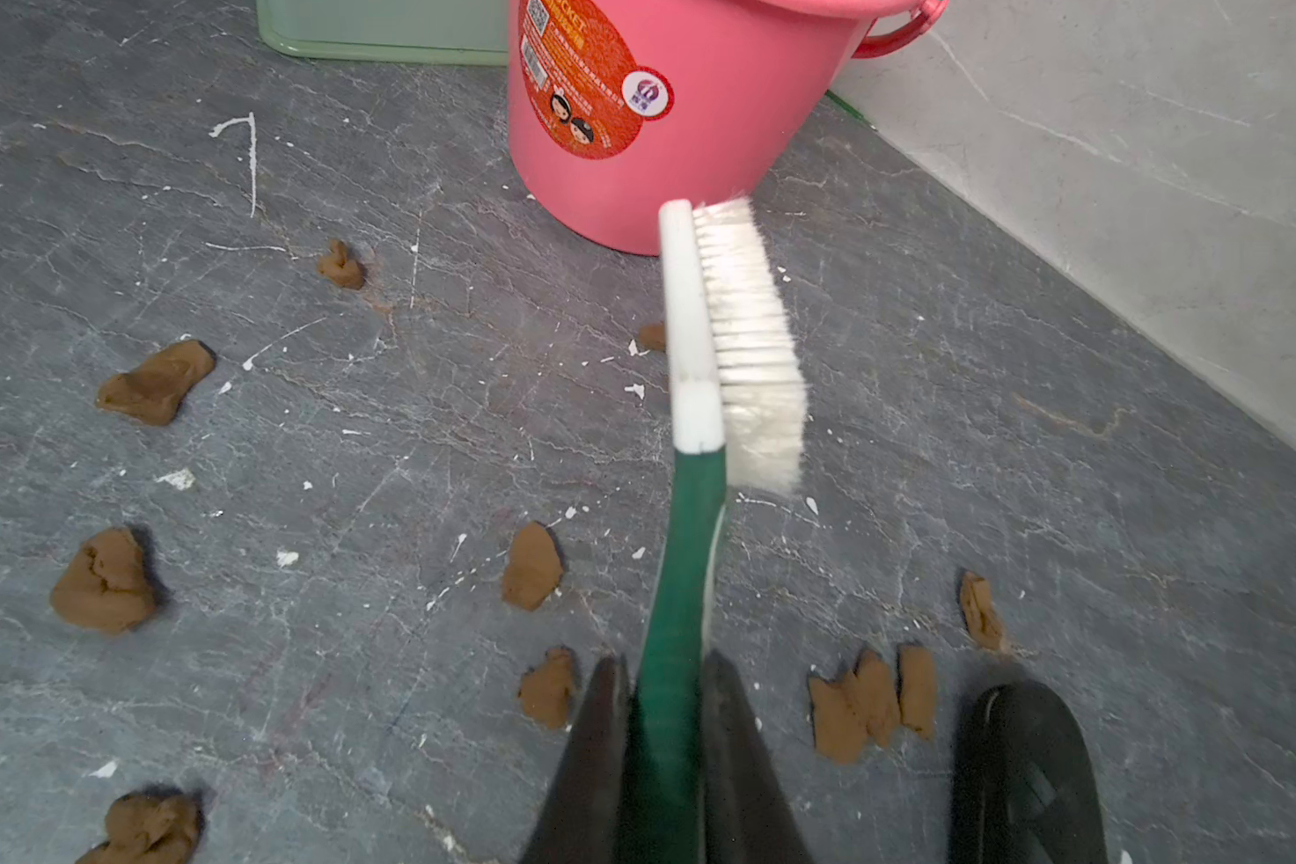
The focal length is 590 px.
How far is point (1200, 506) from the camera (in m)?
0.43
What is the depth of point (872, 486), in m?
0.34
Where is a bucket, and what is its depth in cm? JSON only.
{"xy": [729, 68], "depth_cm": 24.4}
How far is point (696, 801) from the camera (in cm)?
6.9
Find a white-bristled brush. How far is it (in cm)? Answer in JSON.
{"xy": [742, 331], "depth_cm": 13.3}
